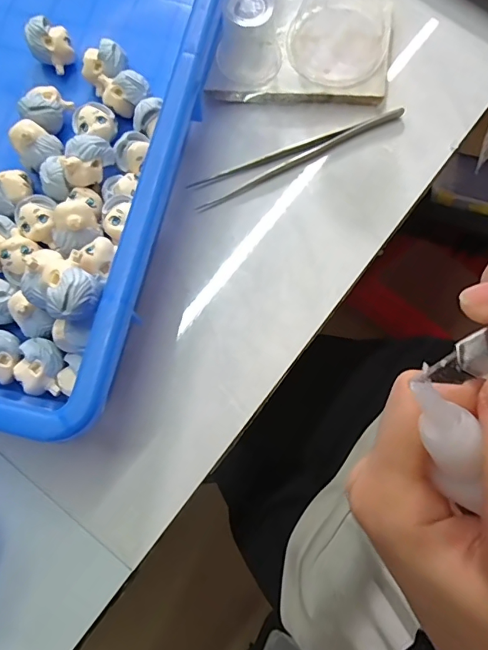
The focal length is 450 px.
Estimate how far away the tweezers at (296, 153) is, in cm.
26.6
